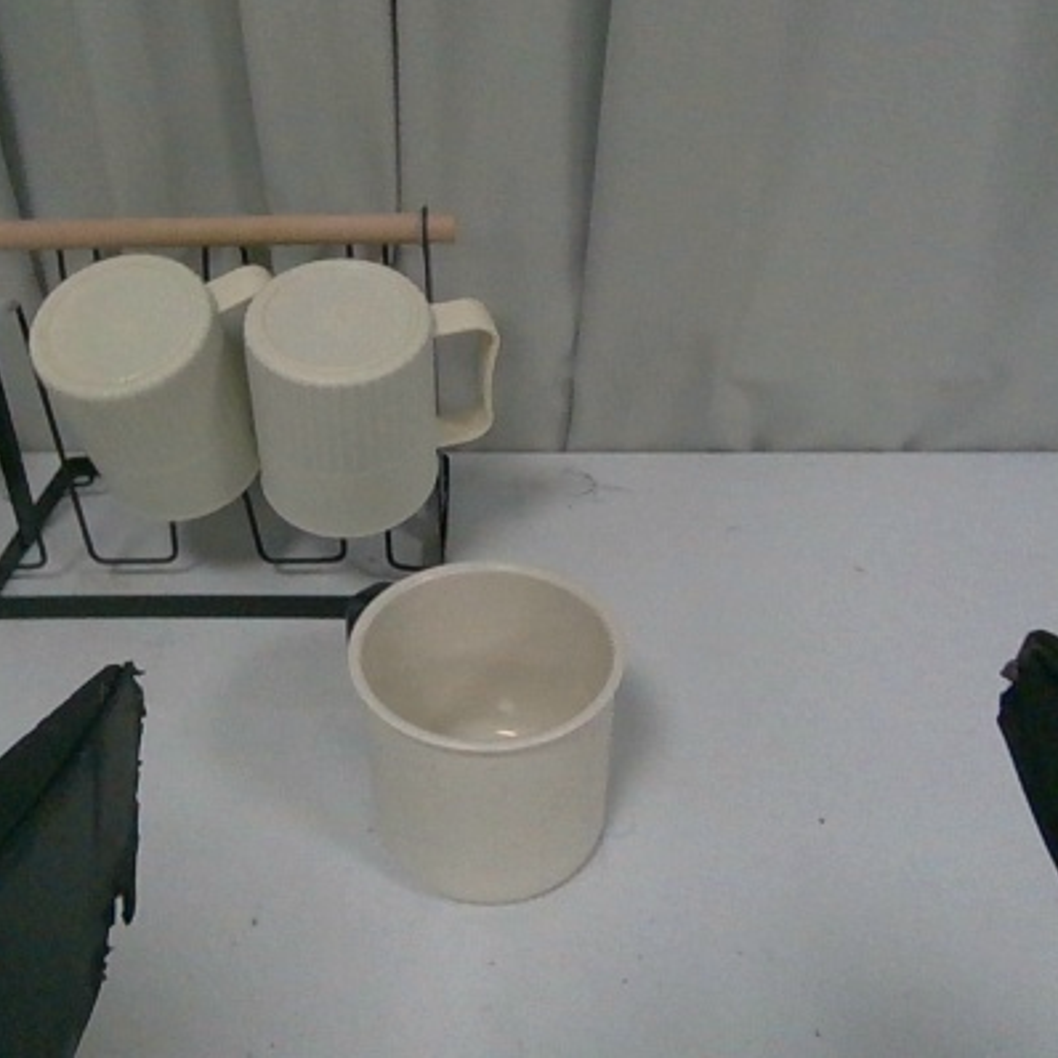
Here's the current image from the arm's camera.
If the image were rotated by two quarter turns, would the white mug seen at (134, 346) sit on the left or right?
right

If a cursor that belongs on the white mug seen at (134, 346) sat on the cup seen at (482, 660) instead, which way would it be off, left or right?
right

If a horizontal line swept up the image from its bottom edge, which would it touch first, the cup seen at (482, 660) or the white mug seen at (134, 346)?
the cup

